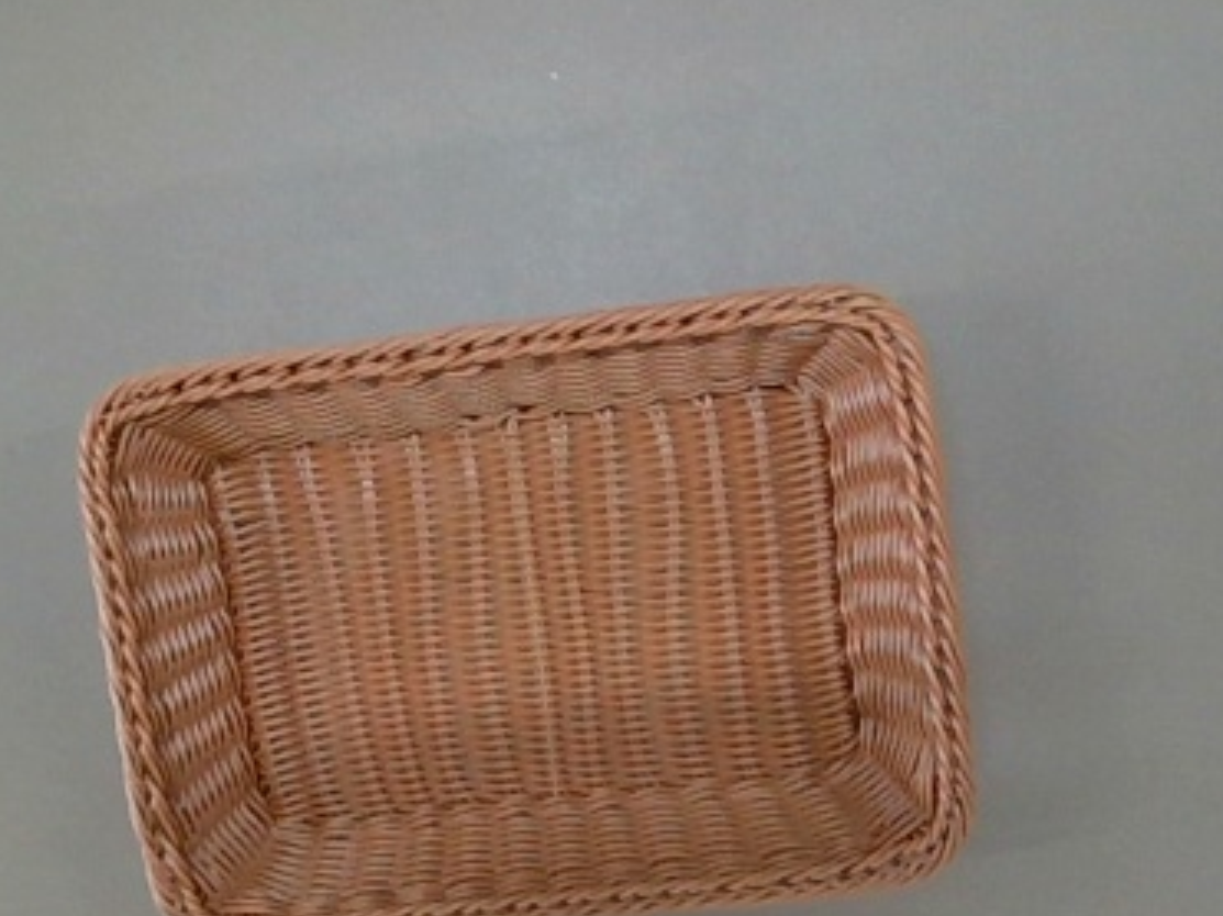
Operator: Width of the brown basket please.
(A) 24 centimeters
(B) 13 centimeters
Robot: A
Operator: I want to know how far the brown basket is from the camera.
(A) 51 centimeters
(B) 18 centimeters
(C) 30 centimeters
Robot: A
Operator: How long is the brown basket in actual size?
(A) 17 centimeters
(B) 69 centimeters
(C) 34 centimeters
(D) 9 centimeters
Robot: C
